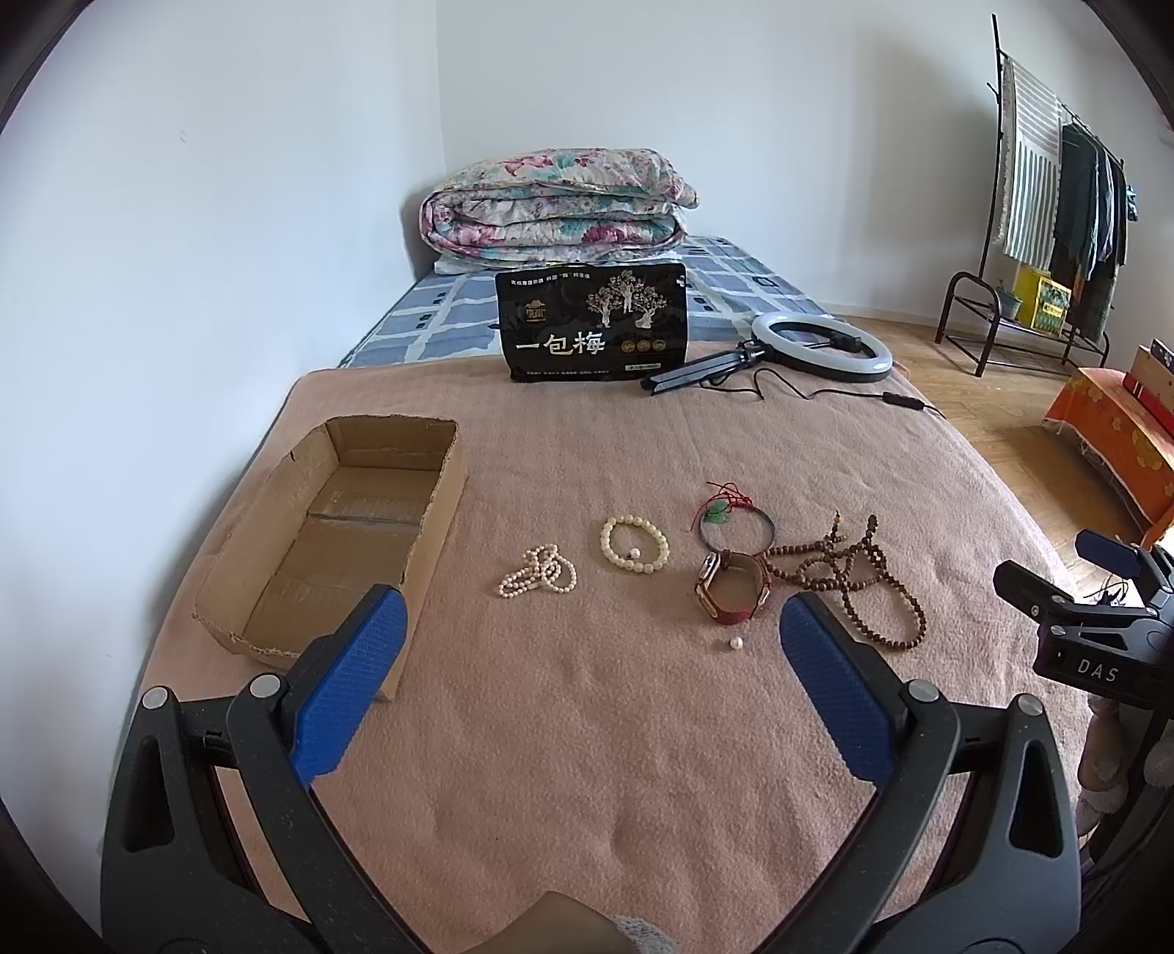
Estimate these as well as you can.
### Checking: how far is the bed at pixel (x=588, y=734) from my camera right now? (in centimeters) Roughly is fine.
Somewhere near 25cm.

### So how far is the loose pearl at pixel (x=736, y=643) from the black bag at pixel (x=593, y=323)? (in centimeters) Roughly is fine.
It comes to 41cm.

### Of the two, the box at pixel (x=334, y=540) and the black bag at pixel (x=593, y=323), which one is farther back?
The black bag, it's more distant.

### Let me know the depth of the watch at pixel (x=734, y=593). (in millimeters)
Its depth is about 327mm.

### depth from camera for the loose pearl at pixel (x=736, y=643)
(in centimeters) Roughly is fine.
The loose pearl at pixel (x=736, y=643) sits about 29cm away.

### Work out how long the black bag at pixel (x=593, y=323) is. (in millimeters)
Roughly 240mm at its longest.

